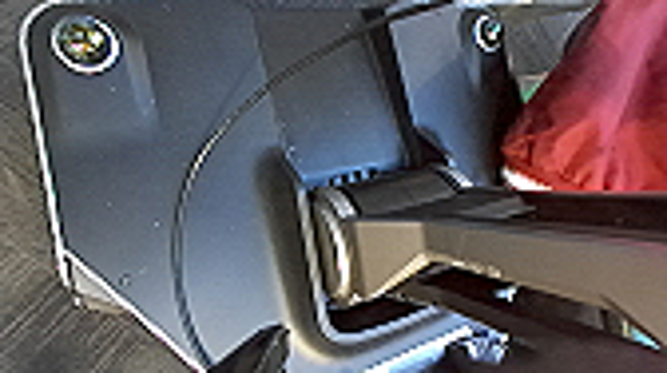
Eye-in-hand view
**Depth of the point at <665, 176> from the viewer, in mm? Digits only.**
404

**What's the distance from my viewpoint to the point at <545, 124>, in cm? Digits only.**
43.7

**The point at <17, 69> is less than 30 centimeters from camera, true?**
no

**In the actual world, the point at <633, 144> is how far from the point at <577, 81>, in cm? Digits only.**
9.9

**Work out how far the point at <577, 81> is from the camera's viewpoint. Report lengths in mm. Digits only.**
410

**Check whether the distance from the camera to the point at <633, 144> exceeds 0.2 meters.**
yes

